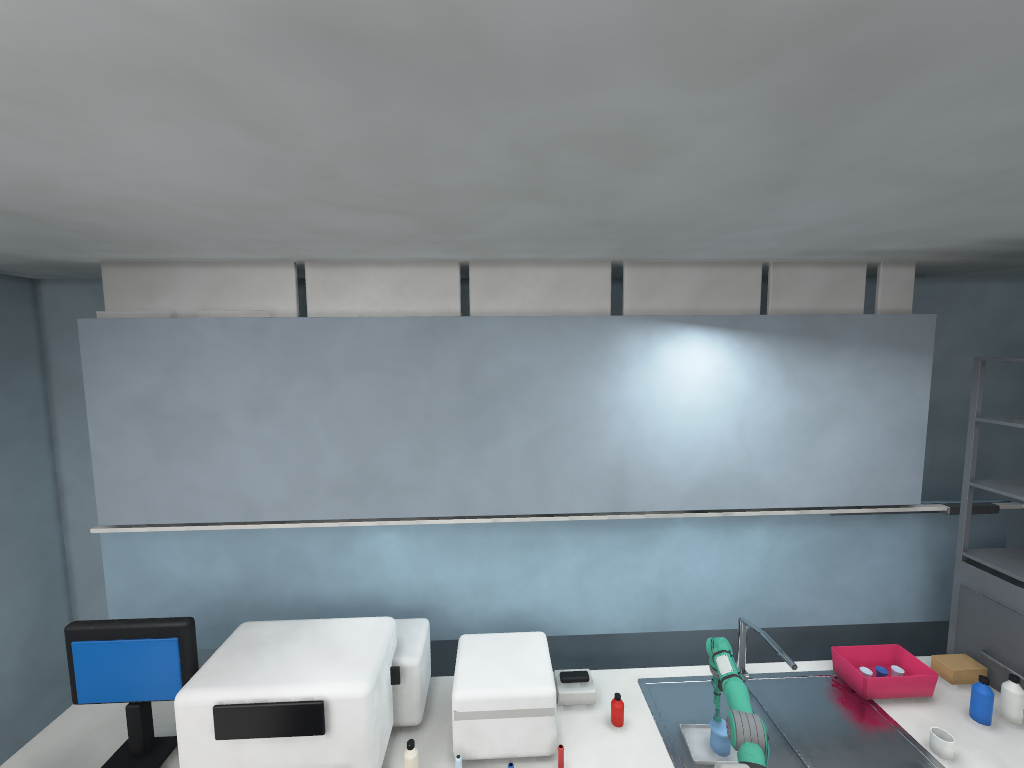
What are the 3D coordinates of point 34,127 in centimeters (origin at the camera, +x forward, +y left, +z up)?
(79.1, 92.6, 49.8)

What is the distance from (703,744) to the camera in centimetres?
169.7

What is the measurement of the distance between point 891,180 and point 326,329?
2.132 meters

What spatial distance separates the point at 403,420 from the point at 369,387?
0.765ft

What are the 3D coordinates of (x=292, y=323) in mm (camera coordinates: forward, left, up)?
(1976, 1064, 293)

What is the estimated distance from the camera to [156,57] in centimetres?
60.4

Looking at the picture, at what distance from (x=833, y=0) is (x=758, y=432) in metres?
1.981

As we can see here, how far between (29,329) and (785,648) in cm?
530.1

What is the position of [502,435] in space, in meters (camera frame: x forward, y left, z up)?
(2.071, 0.048, -0.262)

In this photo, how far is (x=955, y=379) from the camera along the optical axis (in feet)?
9.050

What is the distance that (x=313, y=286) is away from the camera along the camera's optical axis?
2.046 metres

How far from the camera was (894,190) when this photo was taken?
3.785 ft

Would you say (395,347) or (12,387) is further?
(12,387)

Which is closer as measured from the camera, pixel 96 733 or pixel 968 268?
pixel 96 733

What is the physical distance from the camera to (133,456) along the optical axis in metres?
2.001

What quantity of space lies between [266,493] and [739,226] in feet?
7.928

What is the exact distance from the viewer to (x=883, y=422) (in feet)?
7.060

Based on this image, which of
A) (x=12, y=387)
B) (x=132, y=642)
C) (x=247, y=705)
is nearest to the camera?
(x=247, y=705)

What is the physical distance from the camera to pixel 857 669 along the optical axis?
206.4 centimetres

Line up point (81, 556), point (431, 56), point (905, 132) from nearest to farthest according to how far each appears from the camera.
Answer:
point (431, 56), point (905, 132), point (81, 556)

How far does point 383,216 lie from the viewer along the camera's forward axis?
1.345 m

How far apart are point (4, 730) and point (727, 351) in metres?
4.462
